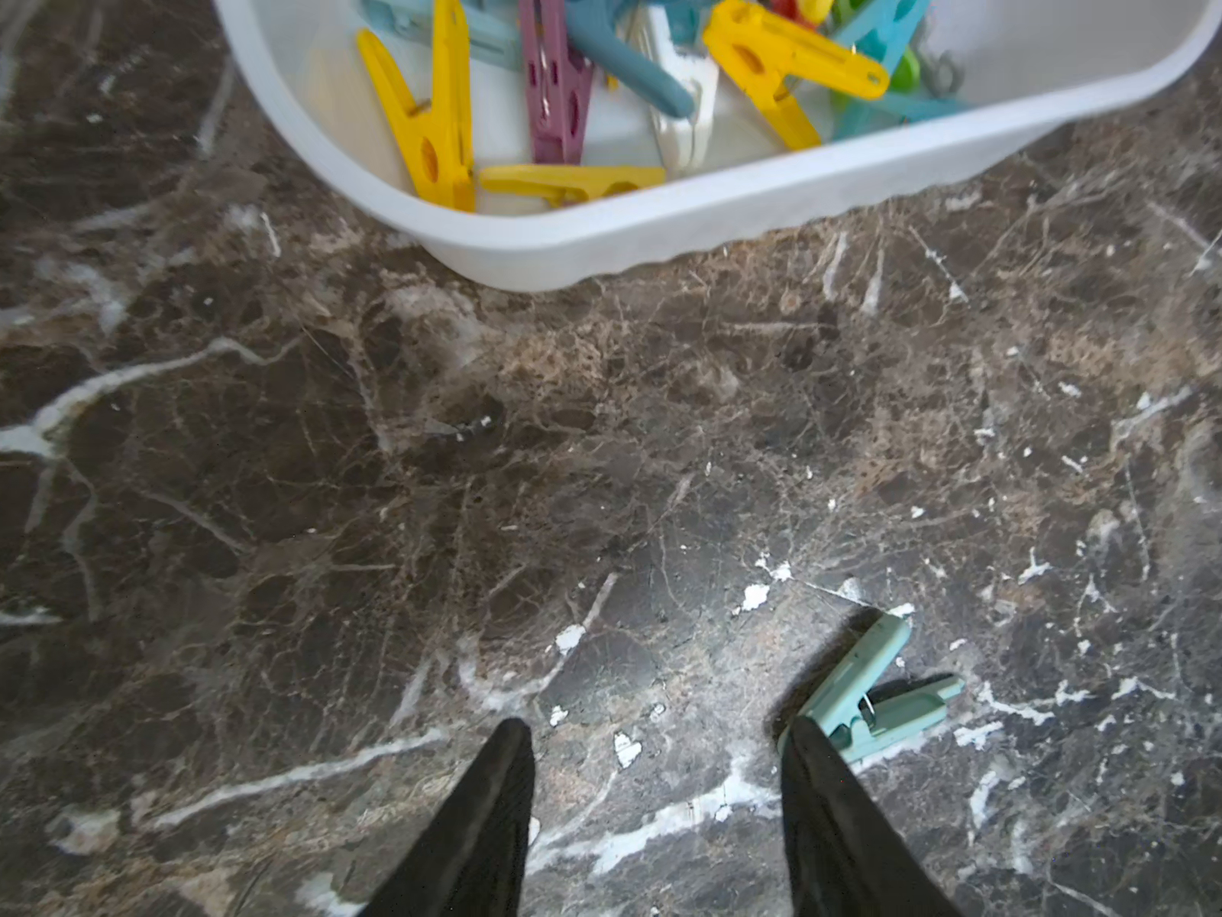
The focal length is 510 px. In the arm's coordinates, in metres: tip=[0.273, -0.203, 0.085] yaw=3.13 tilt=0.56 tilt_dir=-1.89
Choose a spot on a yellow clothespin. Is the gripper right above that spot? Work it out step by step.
Yellow clothespin: pixel (766, 49)
Going straight down, the gripper lands at: (613, 639)
Offset right in the picture: about 0.041 m
Offset up in the picture: about 0.166 m
Picture right, in the arm's axes = (cos(yaw), sin(yaw)) = (cos(3.13), sin(3.13)) = (-1.000, 0.012)
Picture up, in the arm's axes = (-sin(yaw), cos(yaw)) = (-0.012, -1.000)
Move = offset right * picture right + offset up * picture up = 0.041 * (-1.000, 0.012) + 0.166 * (-0.012, -1.000) = (-0.043, -0.166) m
Goal = tip + move = (0.273, -0.203) + (-0.043, -0.166) = (0.230, -0.369) m
Distance to move = sqrt((-0.043)^2 + (-0.166)^2) = 0.171 m
Lined up (within 0.02 m)? 0.171 >= 0.02, so no
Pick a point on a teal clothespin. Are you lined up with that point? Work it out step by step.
Teal clothespin: pixel (863, 727)
Going straight down, the gripper lands at: (613, 639)
Offset right in the picture: about 0.080 m
Offset up in the picture: about -0.027 m
Picture right, in the arm's axes = (cos(yaw), sin(yaw)) = (cos(3.13), sin(3.13)) = (-1.000, 0.012)
Picture up, in the arm's axes = (-sin(yaw), cos(yaw)) = (-0.012, -1.000)
Move = offset right * picture right + offset up * picture up = 0.080 * (-1.000, 0.012) + (-0.027) * (-0.012, -1.000) = (-0.080, 0.028) m
Goal = tip + move = (0.273, -0.203) + (-0.080, 0.028) = (0.193, -0.175) m
Distance to move = sqrt((-0.080)^2 + 0.028^2) = 0.085 m
Lined up (within 0.02 m)? 0.085 >= 0.02, so no
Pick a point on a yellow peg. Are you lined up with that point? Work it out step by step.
Yellow peg: pixel (557, 183)
Going straight down, the gripper lands at: (613, 639)
Offset right in the picture: about -0.018 m
Offset up in the picture: about 0.129 m
Picture right, in the arm's axes = (cos(yaw), sin(yaw)) = (cos(3.13), sin(3.13)) = (-1.000, 0.012)
Picture up, in the arm's axes = (-sin(yaw), cos(yaw)) = (-0.012, -1.000)
Move = offset right * picture right + offset up * picture up = -0.018 * (-1.000, 0.012) + 0.129 * (-0.012, -1.000) = (0.016, -0.129) m
Goal = tip + move = (0.273, -0.203) + (0.016, -0.129) = (0.289, -0.332) m
Distance to move = sqrt(0.016^2 + (-0.129)^2) = 0.130 m
Lined up (within 0.02 m)? 0.130 >= 0.02, so no
